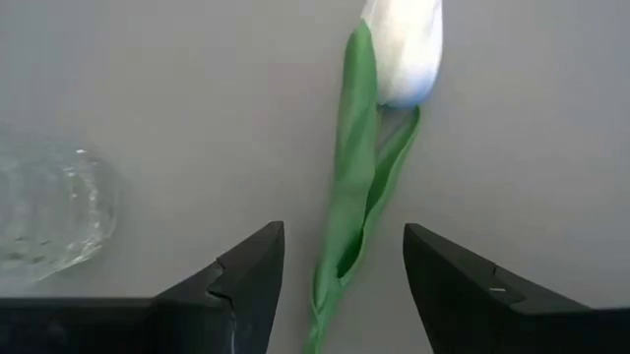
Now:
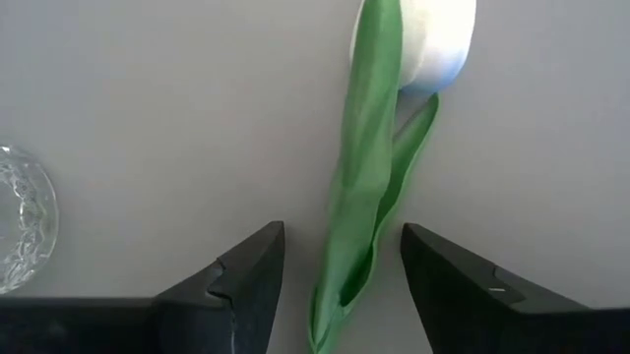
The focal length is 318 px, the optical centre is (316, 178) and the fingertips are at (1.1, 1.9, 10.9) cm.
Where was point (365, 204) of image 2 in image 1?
[355, 195]
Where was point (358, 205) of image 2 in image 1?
[348, 195]
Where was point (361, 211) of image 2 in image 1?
[352, 201]
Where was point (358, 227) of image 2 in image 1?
[353, 215]
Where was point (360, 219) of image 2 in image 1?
[351, 208]
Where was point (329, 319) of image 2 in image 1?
[327, 288]
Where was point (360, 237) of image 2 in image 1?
[352, 221]
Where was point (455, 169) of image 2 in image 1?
[436, 171]
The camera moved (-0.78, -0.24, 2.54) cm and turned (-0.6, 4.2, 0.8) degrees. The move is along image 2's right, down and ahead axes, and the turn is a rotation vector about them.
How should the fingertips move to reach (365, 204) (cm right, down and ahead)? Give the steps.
In image 1: (355, 195)
Lens distortion: small
With the camera's turn undone = (355, 195) rotated by (0.6, -4.2, -0.8) degrees = (332, 191)
Shift in x = 332 − 365 = -33 px
Pixels from centre = 332 − 316 = 16 px
Depth = (focal length × move right − pixels from centre × move ahead) ÷ shift = (318 × (-0.78) − 16 × 2.54) ÷ (-33) = (-248.04 − 40.64) ÷ (-33) = -288.68 ÷ (-33) = 8.7 cm
Right of the camera = (x − centre x) × depth ÷ focal length = (365 − 316) × 8.7 ÷ 318 = 1.3 cm
Down from the camera = (y − centre y) × depth ÷ focal length = (204 − 178) × 8.7 ÷ 318 = 0.7 cm
From the fingertips = (right, down, depth) − fingertips = (1.3, 0.7, 8.7) − (1.1, 1.9, 10.9) = (0.2, -1.2, -2.2) cm
Between the fingers? no
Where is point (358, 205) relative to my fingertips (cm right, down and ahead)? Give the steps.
In image 1: (348, 195)
Lens distortion: small
With the camera's turn undone = (348, 195) rotated by (0.6, -4.2, -0.8) degrees = (325, 191)
Shift in x = 325 − 358 = -33 px
Pixels from centre = 325 − 316 = 9 px
Depth = (focal length × move right − pixels from centre × move ahead) ÷ shift = (318 × (-0.78) − 9 × 2.54) ÷ (-33) = (-248.04 − 22.86) ÷ (-33) = -270.9 ÷ (-33) = 8.2 cm
Right of the camera = (x − centre x) × depth ÷ focal length = (358 − 316) × 8.2 ÷ 318 = 1.1 cm
Down from the camera = (y − centre y) × depth ÷ focal length = (205 − 178) × 8.2 ÷ 318 = 0.7 cm
From the fingertips = (right, down, depth) − fingertips = (1.1, 0.7, 8.2) − (1.1, 1.9, 10.9) = (0.0, -1.2, -2.7) cm
Between the fingers? no
